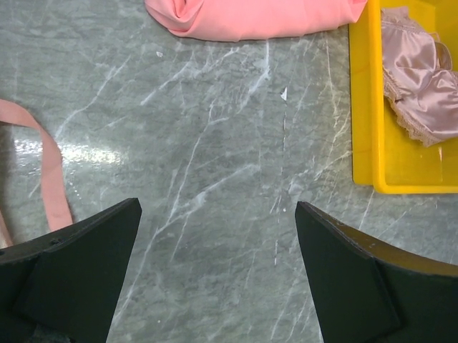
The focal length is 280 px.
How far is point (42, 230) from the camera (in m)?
0.280
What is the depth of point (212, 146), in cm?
35.3
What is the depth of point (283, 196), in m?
0.388
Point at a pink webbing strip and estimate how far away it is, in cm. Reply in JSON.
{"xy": [13, 113], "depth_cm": 26.4}
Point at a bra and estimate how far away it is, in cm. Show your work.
Pixel: (420, 82)
Edges: (418, 24), (422, 142)
Size in the image = sqrt((422 - 418)^2 + (142 - 24)^2) = 118 px
Actual size: about 20.2 cm
Distance = focal length * actual size / size in the image = 280 * 20.2 / 118 = 47.9 cm
